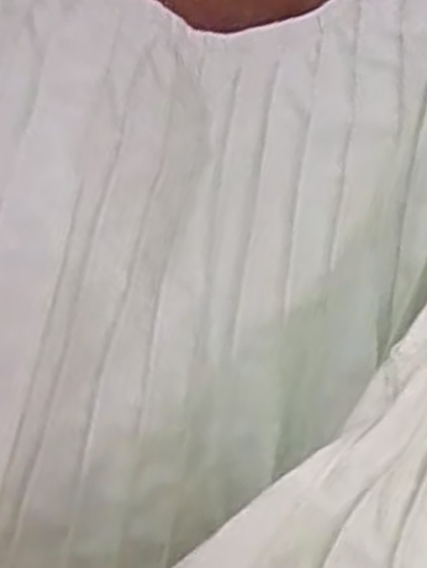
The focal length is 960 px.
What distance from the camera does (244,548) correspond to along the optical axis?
21.7 centimetres

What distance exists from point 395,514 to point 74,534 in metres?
0.090

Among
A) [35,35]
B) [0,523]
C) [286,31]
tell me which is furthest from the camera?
[286,31]

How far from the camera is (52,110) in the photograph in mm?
297

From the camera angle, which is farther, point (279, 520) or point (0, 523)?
point (0, 523)

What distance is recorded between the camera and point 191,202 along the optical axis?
1.018 ft

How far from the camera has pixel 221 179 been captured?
0.318 m

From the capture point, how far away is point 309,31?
13.36 inches

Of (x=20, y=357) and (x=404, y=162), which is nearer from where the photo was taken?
(x=20, y=357)

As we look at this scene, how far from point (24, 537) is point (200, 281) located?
0.296 ft

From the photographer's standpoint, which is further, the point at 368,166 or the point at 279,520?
the point at 368,166

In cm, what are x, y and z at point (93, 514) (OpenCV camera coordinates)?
(-3.3, 6.2, 27.3)

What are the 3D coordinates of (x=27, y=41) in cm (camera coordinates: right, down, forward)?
(-6.1, -7.9, 30.6)

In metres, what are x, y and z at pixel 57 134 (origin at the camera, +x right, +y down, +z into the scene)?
(-0.048, -0.046, 0.294)

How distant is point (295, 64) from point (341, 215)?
2.29 inches

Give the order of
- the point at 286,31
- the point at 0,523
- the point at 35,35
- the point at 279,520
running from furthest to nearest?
the point at 286,31 > the point at 35,35 > the point at 0,523 > the point at 279,520

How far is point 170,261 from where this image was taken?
0.302m

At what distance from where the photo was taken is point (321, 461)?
0.750 feet

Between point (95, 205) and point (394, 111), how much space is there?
11.3 centimetres

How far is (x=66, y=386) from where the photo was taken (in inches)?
10.94

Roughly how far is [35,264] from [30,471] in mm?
57

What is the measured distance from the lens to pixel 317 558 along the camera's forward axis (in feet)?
0.718

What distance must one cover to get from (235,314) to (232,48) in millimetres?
98
